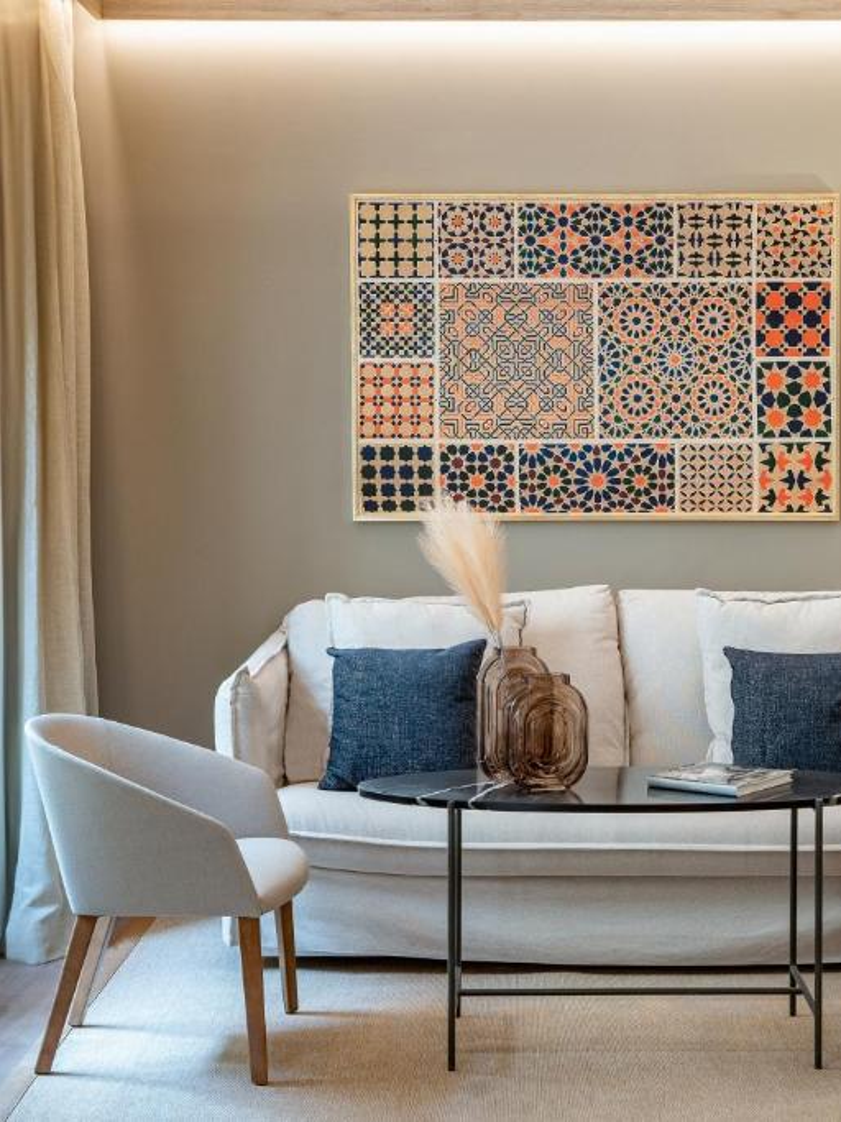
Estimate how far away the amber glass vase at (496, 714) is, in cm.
302.9
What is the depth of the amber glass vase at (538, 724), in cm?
300.0
